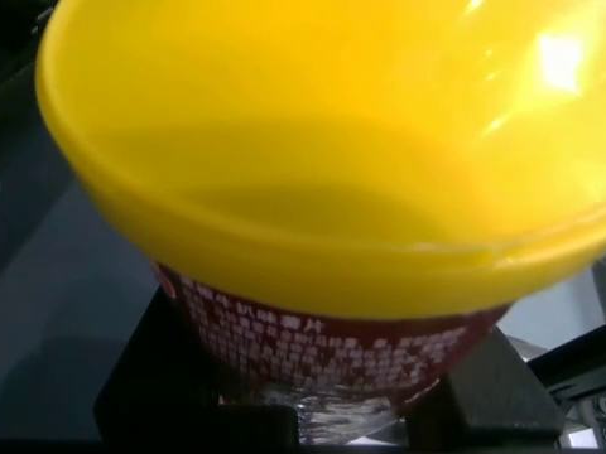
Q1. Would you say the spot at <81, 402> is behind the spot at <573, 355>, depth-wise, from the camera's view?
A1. No

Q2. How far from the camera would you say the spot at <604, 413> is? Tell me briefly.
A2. That's 45.2 centimeters.

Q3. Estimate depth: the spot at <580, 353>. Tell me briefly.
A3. About 29.6 centimeters from the camera.

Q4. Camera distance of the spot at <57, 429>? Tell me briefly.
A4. Around 22.1 centimeters.

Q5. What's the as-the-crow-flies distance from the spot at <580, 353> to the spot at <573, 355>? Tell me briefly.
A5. Roughly 0.6 centimeters.

